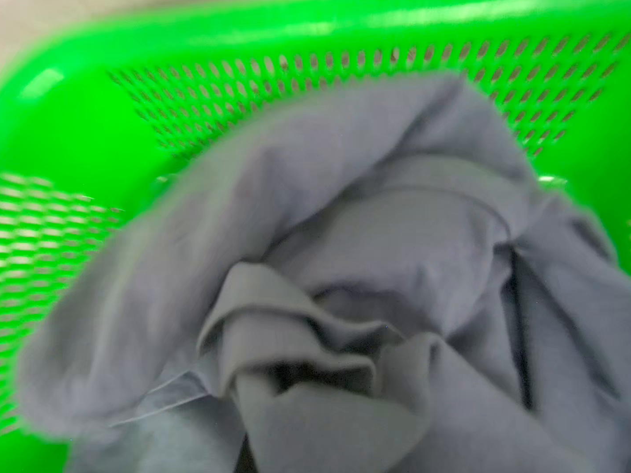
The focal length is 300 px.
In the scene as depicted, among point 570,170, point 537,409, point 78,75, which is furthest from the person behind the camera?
point 570,170

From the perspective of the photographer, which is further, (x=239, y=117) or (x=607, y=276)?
(x=239, y=117)

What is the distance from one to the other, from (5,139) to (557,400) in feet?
0.904

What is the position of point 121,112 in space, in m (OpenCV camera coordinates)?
(-0.117, -0.070, 0.170)

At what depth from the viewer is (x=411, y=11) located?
12.6 cm

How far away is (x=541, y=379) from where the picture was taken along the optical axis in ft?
0.414

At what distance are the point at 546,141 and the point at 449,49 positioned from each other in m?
0.090

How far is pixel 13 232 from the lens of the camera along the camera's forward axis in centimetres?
14.6

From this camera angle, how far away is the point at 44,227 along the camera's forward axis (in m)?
0.162

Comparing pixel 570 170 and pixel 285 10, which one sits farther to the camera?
pixel 570 170

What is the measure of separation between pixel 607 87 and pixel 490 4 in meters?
0.073

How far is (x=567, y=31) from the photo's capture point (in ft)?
0.429

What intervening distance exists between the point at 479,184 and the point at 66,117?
8.38 inches

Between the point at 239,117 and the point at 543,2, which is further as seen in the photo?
the point at 239,117

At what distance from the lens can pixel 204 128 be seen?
0.184 m

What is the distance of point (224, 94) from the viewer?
6.26 inches

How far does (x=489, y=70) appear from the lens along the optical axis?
0.145 meters

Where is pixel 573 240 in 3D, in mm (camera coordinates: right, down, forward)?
(107, 2, 137)

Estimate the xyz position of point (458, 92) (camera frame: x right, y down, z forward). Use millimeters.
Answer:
(63, -60, 141)

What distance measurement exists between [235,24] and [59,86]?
0.328 ft

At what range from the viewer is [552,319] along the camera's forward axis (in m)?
0.137

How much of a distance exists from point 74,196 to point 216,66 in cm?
12.4

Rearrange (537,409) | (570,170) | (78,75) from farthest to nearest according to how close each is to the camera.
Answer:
(570,170) → (78,75) → (537,409)
